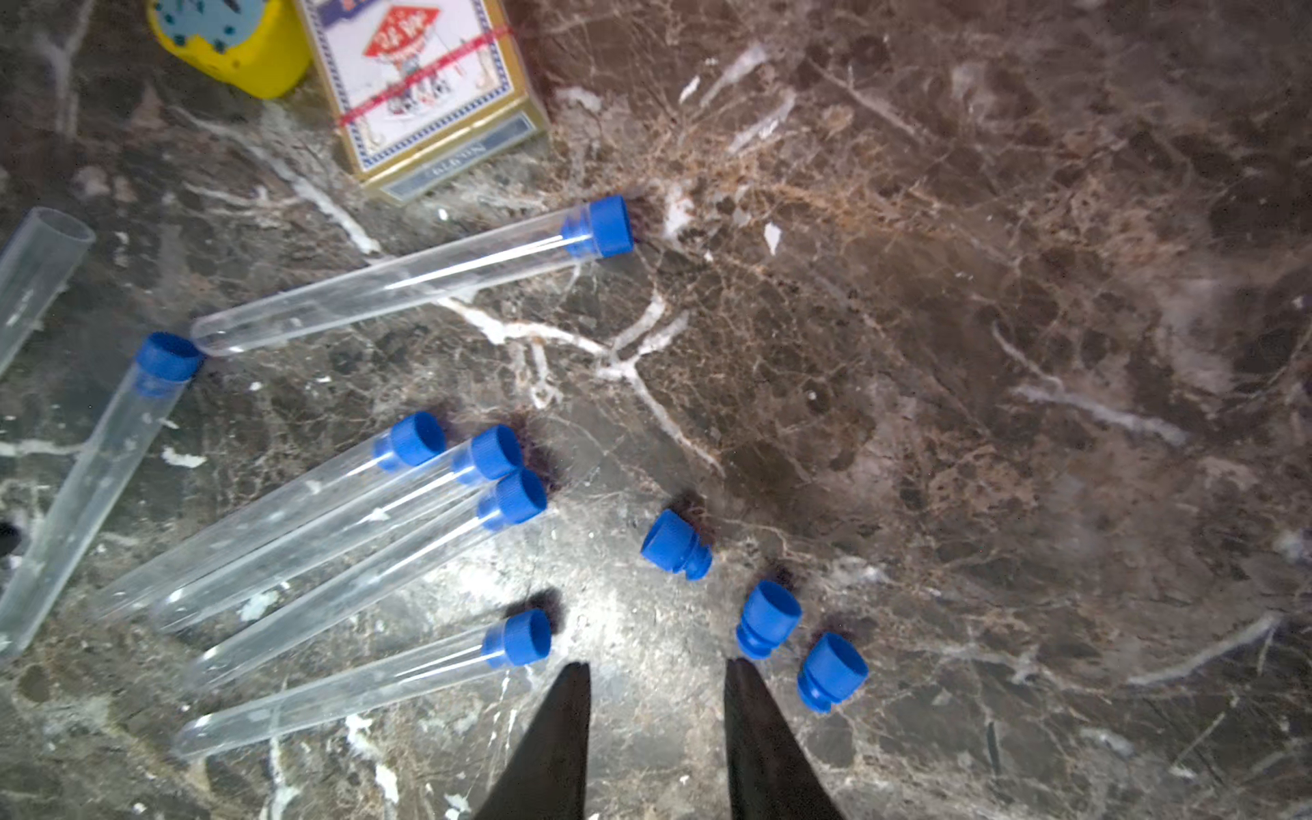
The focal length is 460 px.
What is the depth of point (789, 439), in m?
0.147
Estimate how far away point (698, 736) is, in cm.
16.0
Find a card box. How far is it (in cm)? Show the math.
Location: (419, 86)
Edges: (332, 108), (513, 37)
Span in the image = sqrt((513 - 332)**2 + (108 - 37)**2) = 194 px
Physical span ~ 5.9 cm
Distance = focal length * physical span / span in the image = 460 * 5.9 / 194 = 14.0 cm
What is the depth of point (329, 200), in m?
0.162
